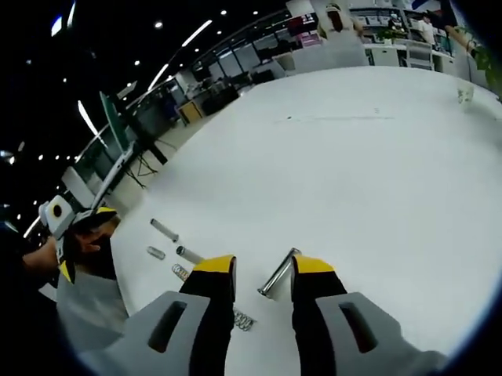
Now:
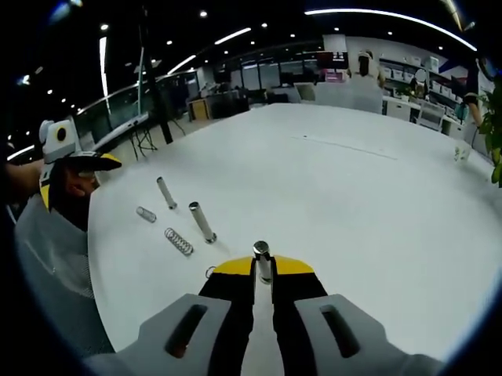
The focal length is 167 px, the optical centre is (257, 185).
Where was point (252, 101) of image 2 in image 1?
[239, 86]
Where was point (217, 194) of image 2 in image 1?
[213, 215]
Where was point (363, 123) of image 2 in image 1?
[352, 81]
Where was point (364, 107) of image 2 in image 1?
[349, 63]
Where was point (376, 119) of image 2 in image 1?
[364, 73]
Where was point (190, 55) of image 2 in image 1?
[162, 65]
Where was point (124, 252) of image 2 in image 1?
[149, 291]
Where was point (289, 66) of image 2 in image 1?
[263, 42]
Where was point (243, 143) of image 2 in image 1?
[231, 144]
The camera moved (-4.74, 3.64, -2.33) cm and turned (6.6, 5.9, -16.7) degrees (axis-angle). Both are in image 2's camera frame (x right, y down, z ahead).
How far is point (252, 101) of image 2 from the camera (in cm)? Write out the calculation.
In image 1: (239, 86)
Lens distortion: too large to triangulate
Depth by eye ≈ 503.9 cm
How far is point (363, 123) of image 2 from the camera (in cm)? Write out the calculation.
In image 1: (352, 81)
Lens distortion: too large to triangulate
Depth by eye ≈ 55.3 cm
